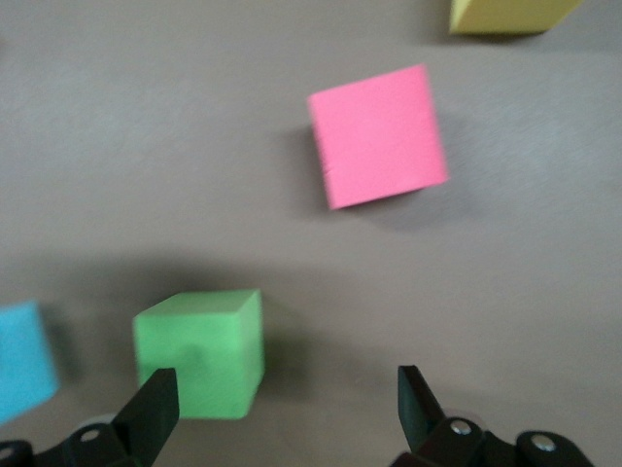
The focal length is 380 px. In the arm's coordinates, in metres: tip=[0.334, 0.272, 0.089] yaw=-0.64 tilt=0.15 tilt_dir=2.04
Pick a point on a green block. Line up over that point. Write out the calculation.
Green block: at (204, 335)
Where the gripper would land: (315, 315)
Error right in the image: about -0.051 m
Error up in the image: about 0.005 m (measured in the arm's xy plane; from this camera angle, the point appears below the landing spot)
Image right, in the arm's axes = (cos(yaw), sin(yaw)) = (cos(-0.64), sin(-0.64)) = (0.802, -0.597)
Image up, in the arm's axes = (-sin(yaw), cos(yaw)) = (0.597, 0.802)
Move = error right * image right + error up * image up = -0.051 * (0.802, -0.597) + 0.005 * (0.597, 0.802) = (-0.038, 0.034) m
New position = tip + move = (0.334, 0.272) + (-0.038, 0.034) = (0.296, 0.306) m
Length of the move = sqrt((-0.038)^2 + 0.034^2) = 0.051 m
Lined up before moving (within 0.02 m)? 0.051 >= 0.02, so no
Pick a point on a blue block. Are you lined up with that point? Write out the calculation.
Blue block: at (29, 383)
Where the gripper would land: (315, 315)
Error right in the image: about -0.200 m
Error up in the image: about -0.048 m
Image right, in the arm's axes = (cos(yaw), sin(yaw)) = (cos(-0.64), sin(-0.64)) = (0.802, -0.597)
Image up, in the arm's axes = (-sin(yaw), cos(yaw)) = (0.597, 0.802)
Move = error right * image right + error up * image up = -0.200 * (0.802, -0.597) + (-0.048) * (0.597, 0.802) = (-0.189, 0.081) m
New position = tip + move = (0.334, 0.272) + (-0.189, 0.081) = (0.145, 0.353) m
Length of the move = sqrt((-0.189)^2 + 0.081^2) = 0.206 m
Lined up (within 0.02 m)? 0.206 >= 0.02, so no
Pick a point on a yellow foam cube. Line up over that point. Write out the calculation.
Yellow foam cube: at (473, 17)
Where the gripper would land: (315, 315)
Error right in the image: about 0.096 m
Error up in the image: about 0.180 m
Image right, in the arm's axes = (cos(yaw), sin(yaw)) = (cos(-0.64), sin(-0.64)) = (0.802, -0.597)
Image up, in the arm's axes = (-sin(yaw), cos(yaw)) = (0.597, 0.802)
Move = error right * image right + error up * image up = 0.096 * (0.802, -0.597) + 0.180 * (0.597, 0.802) = (0.184, 0.087) m
New position = tip + move = (0.334, 0.272) + (0.184, 0.087) = (0.518, 0.359) m
Length of the move = sqrt(0.184^2 + 0.087^2) = 0.204 m
Lined up before moving (within 0.02 m)? 0.204 >= 0.02, so no
